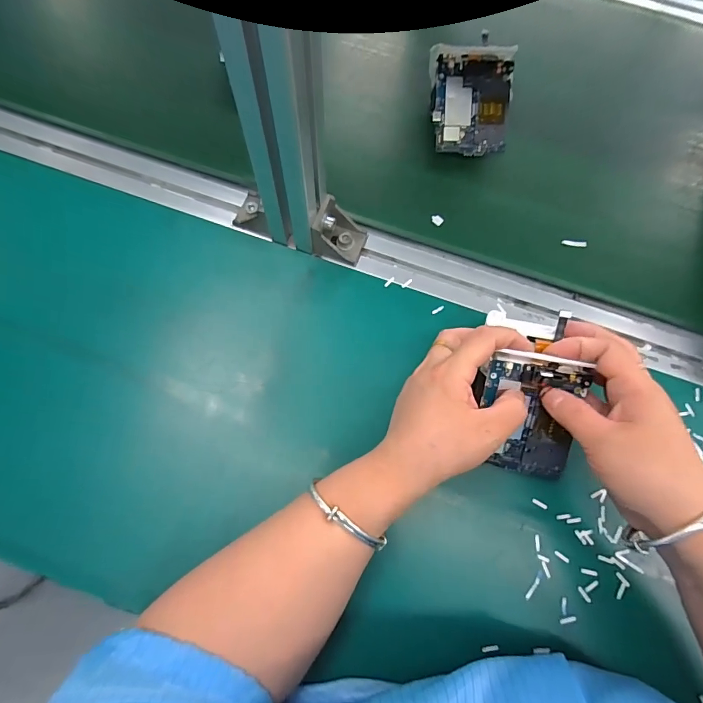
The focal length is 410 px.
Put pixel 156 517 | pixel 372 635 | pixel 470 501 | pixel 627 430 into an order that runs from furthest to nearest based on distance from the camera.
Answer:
pixel 156 517
pixel 470 501
pixel 372 635
pixel 627 430

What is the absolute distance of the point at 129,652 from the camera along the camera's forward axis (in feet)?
0.695

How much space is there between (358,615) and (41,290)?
43.4 centimetres

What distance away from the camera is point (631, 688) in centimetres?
22.2

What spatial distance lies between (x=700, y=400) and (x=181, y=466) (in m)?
0.603

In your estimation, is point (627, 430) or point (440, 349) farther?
point (440, 349)

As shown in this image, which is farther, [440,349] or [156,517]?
[156,517]

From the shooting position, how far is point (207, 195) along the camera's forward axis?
0.390 m

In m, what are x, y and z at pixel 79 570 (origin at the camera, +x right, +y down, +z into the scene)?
(-0.312, 0.252, 0.473)

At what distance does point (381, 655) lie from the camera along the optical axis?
28.3cm

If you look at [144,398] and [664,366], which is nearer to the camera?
[664,366]

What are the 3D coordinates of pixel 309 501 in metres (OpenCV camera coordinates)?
(-0.026, 0.095, 0.260)

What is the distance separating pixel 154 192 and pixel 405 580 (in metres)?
0.398

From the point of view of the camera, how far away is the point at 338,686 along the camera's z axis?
0.274m

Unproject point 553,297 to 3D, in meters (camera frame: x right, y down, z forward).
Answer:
(0.180, -0.048, 0.366)

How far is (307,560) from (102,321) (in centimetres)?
39.9

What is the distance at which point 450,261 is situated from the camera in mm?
378

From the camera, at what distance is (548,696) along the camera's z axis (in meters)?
0.203

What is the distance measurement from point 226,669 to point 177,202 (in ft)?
1.180

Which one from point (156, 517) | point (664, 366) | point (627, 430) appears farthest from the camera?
point (156, 517)

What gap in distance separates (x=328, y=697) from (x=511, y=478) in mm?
194

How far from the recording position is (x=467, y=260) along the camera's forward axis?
1.235ft

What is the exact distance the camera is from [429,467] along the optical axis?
0.253 m
